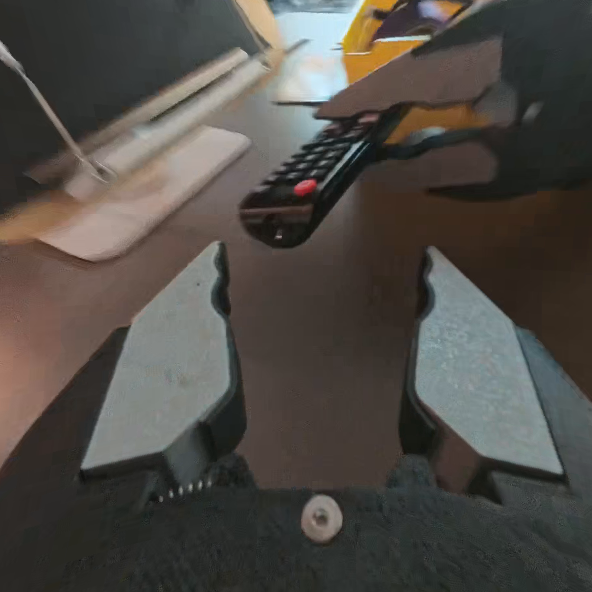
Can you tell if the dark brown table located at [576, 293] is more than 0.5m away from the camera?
No
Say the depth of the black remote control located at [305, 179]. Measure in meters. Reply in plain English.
The camera is 0.146m from the black remote control located at [305, 179].
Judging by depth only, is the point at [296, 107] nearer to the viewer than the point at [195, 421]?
No
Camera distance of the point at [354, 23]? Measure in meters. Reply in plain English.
The depth is 0.326m.
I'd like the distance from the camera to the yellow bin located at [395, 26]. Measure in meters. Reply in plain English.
Roughly 0.330m.
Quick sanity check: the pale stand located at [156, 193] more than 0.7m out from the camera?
No
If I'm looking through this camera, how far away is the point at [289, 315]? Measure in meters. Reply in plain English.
The depth is 0.251m.
